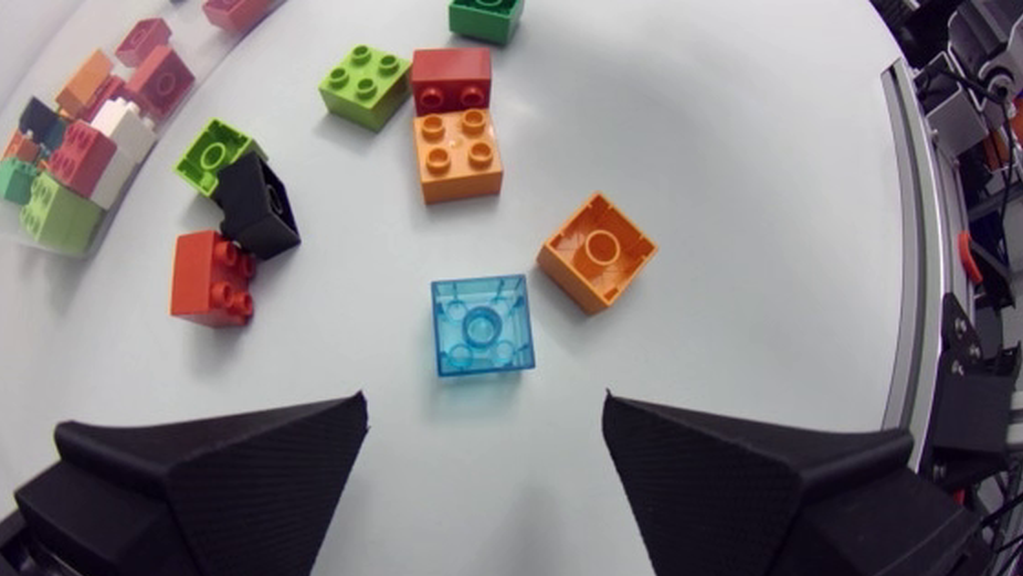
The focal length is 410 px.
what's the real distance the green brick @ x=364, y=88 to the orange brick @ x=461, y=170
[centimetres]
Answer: around 6.1 centimetres
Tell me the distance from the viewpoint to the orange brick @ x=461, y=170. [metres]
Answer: around 0.149 metres
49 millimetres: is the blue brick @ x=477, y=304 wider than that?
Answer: no
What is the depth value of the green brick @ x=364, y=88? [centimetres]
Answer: around 15.7 centimetres
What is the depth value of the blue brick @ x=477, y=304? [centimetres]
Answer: around 13.9 centimetres
